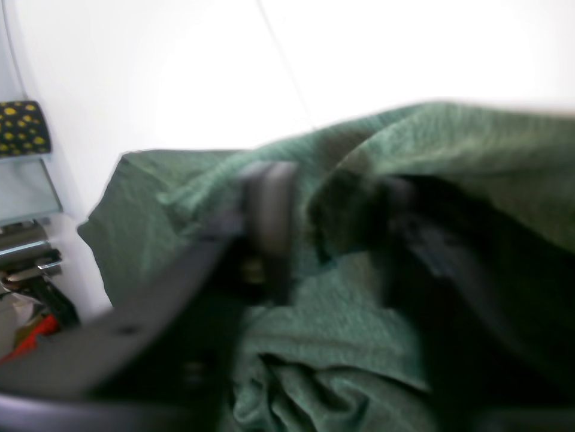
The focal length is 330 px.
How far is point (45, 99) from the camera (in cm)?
46.7
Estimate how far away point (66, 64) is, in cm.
37.2
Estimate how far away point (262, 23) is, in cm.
15.7
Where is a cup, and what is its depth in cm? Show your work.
Pixel: (6, 130)
Edge pixels: (4, 102), (11, 157)
Size in pixels = sqrt((11 - 4)**2 + (157 - 102)**2) = 55 px
Real size ~ 8.3 cm
Depth = focal length * real size / size in pixels = 330 * 8.3 / 55 = 49.8 cm
